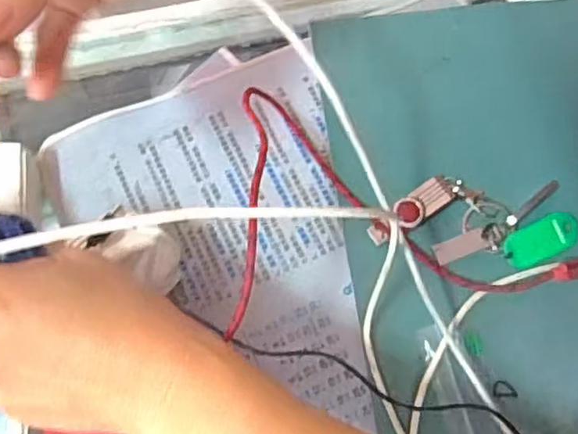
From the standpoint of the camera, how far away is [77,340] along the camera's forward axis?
0.765 feet

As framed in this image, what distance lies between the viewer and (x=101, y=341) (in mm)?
234

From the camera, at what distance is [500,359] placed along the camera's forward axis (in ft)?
1.137

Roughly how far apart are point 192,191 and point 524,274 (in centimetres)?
19.4

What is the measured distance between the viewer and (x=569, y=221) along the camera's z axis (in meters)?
0.367

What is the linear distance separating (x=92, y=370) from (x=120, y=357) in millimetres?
12

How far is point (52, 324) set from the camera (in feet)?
0.759

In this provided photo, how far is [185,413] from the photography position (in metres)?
0.223

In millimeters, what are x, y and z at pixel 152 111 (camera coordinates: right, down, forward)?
(-85, -65, 374)

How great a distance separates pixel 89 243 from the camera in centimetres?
30.2

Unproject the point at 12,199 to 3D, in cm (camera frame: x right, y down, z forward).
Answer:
(-15.1, -0.9, 32.8)

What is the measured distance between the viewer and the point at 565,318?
35.6 cm

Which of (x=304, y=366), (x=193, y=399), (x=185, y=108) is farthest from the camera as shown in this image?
(x=185, y=108)

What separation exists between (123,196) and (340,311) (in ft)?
0.461

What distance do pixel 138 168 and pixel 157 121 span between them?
0.032 m

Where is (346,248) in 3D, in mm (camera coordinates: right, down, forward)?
(32, 17, 361)

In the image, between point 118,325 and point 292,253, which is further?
point 292,253

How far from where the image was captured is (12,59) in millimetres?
205

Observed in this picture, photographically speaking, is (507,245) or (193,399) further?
(507,245)

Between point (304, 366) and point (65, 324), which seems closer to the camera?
point (65, 324)

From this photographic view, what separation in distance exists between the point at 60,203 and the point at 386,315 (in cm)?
19.5

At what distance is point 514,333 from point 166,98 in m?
0.241

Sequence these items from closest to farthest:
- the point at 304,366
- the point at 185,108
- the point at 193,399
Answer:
the point at 193,399 < the point at 304,366 < the point at 185,108
